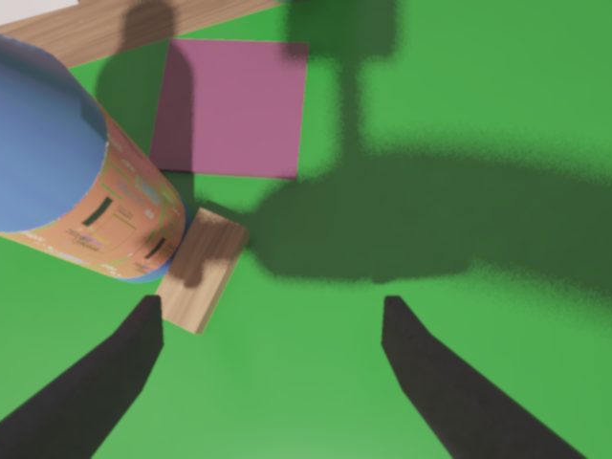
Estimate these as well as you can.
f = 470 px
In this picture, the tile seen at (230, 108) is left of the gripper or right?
left
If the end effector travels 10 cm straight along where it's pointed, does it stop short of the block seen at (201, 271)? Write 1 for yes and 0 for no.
0
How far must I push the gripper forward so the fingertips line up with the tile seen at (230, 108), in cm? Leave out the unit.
10.5
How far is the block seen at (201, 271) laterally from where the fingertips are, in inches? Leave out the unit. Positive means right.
-1.3
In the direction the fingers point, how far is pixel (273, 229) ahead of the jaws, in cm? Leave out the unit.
7.5
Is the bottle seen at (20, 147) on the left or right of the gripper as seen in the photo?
left
